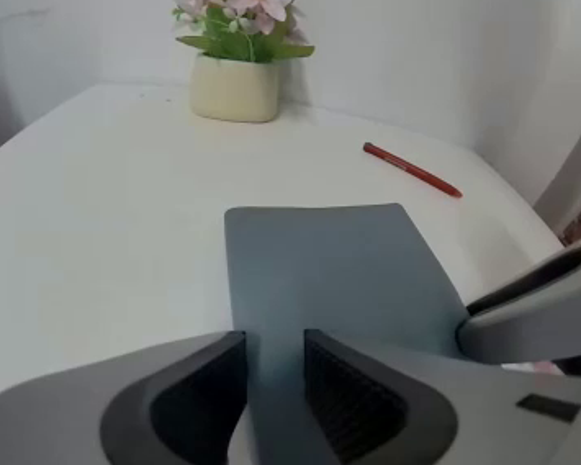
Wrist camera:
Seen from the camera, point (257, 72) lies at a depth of 0.270 metres.
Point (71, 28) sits 0.262 metres from the camera.
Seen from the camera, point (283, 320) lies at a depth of 0.126 metres.
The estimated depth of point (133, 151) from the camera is 0.217 metres.
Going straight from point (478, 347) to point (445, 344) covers 0.024 metres.
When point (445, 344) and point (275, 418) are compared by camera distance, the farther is point (445, 344).
